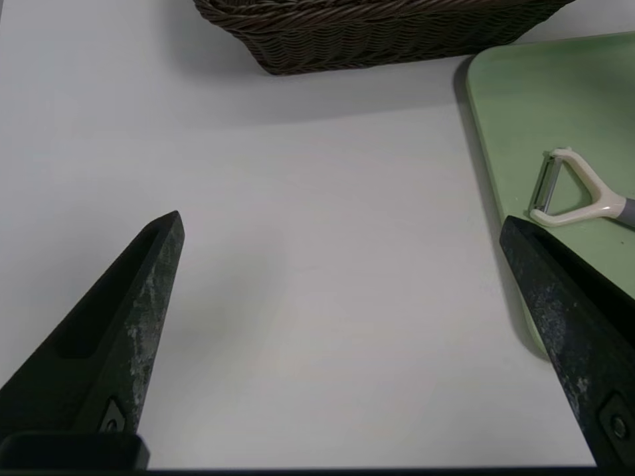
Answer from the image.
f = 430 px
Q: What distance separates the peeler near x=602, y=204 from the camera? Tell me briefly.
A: Approximately 0.316 m.
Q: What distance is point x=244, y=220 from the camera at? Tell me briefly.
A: Around 0.338 m.
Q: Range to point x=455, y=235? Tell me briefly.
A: Approximately 0.328 m.
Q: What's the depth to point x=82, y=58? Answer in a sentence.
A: Its depth is about 0.399 m.
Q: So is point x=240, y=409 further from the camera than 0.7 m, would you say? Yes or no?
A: no
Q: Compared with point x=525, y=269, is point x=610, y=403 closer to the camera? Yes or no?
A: yes
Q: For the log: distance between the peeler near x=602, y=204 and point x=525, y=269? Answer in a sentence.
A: It's about 0.257 m.
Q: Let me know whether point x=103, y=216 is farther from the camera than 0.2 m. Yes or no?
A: yes
